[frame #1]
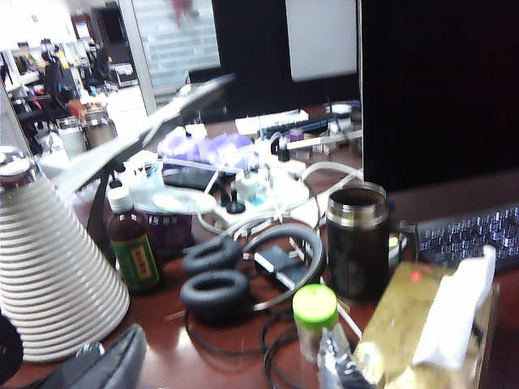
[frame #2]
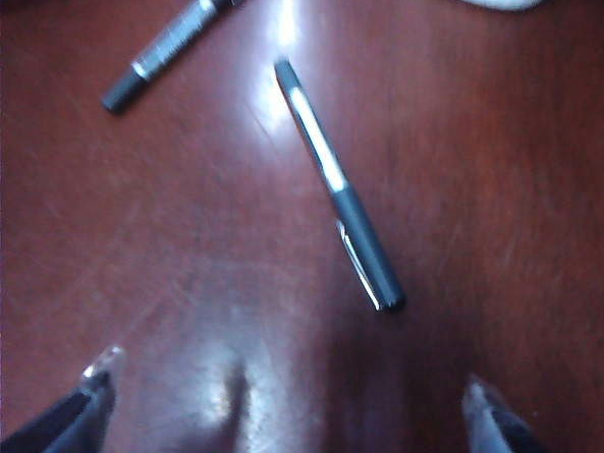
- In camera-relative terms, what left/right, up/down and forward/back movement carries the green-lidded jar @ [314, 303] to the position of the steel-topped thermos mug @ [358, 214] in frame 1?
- Right 6.0 centimeters, up 9.9 centimeters and forward 4.1 centimeters
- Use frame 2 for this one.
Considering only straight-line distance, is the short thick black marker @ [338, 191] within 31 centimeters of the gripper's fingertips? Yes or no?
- Yes
